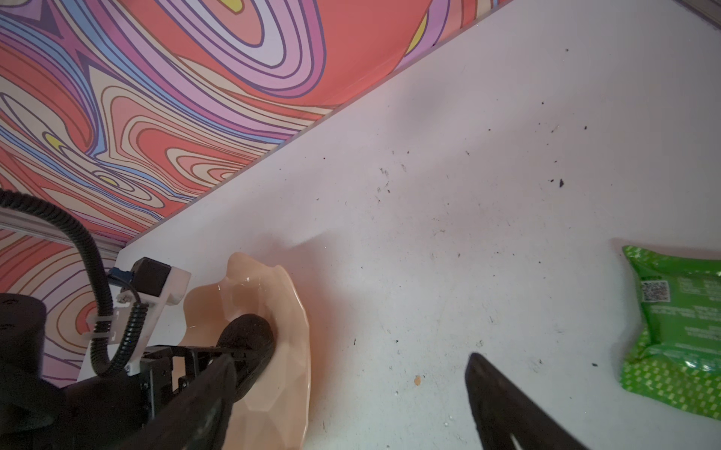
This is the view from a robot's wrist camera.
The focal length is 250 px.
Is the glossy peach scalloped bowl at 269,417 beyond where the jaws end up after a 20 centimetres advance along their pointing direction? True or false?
False.
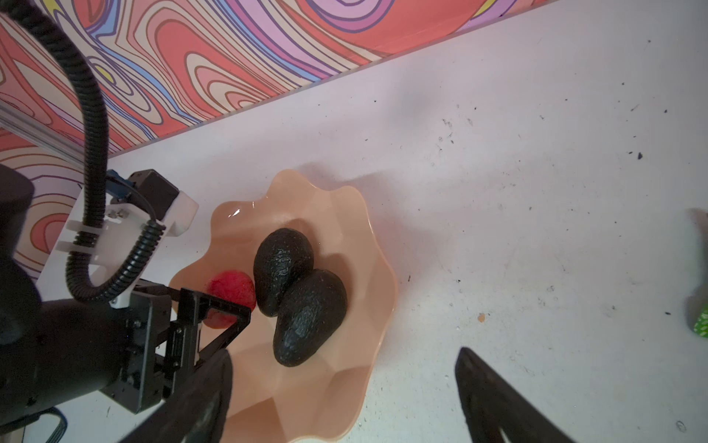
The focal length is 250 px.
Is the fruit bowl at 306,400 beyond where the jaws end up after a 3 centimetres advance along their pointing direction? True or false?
True.
